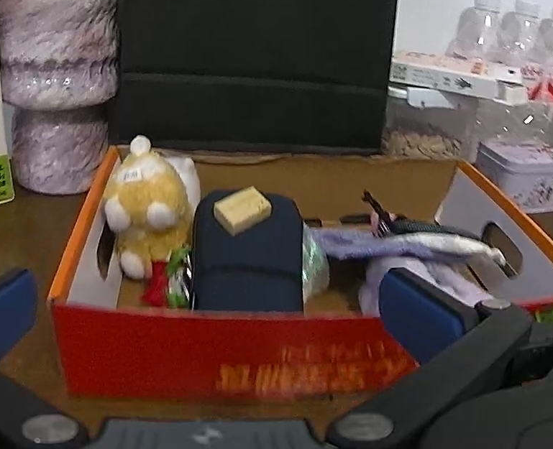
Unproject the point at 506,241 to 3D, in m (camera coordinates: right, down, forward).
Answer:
(0.186, 0.018, 0.407)

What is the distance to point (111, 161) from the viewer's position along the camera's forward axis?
0.419 metres

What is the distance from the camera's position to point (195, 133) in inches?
19.31

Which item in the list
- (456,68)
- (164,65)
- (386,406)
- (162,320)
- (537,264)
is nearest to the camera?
(386,406)

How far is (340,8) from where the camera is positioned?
453 millimetres

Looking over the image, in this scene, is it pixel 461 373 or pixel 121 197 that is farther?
pixel 121 197

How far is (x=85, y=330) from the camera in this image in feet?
0.844

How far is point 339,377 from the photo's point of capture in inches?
11.63

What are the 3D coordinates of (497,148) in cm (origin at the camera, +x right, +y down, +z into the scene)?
(25.2, -7.8, 56.7)

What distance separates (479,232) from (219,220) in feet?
0.781

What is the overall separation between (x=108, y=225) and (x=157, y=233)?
4.6 centimetres

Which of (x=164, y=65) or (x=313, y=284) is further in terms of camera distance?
(x=164, y=65)

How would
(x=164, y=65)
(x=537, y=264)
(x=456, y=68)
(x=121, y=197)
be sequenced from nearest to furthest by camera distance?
(x=121, y=197), (x=537, y=264), (x=164, y=65), (x=456, y=68)

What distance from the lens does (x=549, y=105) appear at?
60.4 cm

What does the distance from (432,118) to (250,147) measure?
192 mm

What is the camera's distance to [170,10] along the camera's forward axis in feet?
1.431

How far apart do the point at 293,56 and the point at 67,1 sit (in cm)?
20.8

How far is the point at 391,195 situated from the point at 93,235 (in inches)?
11.07

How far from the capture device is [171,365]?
0.902 ft

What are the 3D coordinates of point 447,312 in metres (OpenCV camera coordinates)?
(0.037, 0.020, 0.112)

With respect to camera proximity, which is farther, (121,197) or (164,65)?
(164,65)

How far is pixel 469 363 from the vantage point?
0.082m

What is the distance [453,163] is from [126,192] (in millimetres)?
312
